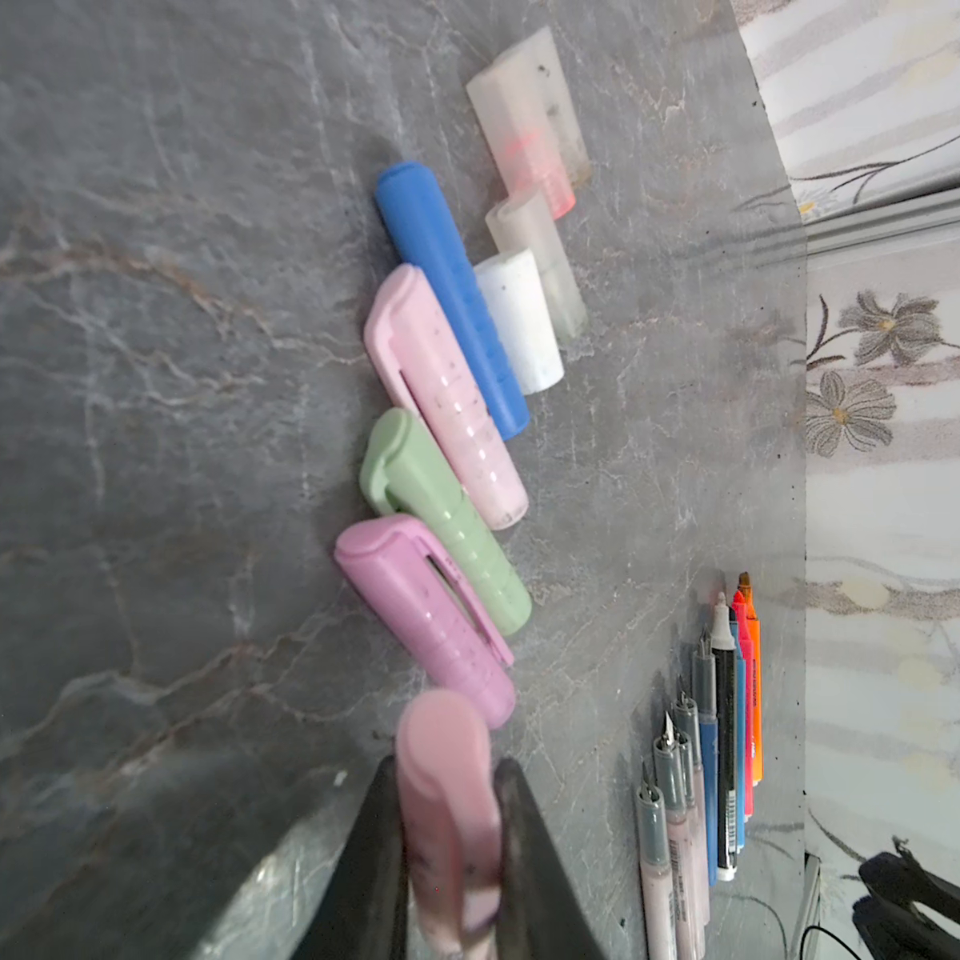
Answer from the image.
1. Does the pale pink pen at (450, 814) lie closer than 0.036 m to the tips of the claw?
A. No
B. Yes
B. Yes
